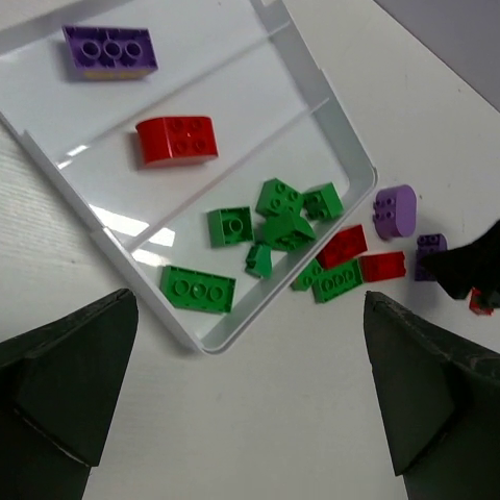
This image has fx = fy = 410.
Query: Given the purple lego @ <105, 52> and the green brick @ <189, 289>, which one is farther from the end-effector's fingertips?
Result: The purple lego.
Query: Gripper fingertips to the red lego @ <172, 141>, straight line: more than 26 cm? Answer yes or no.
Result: No.
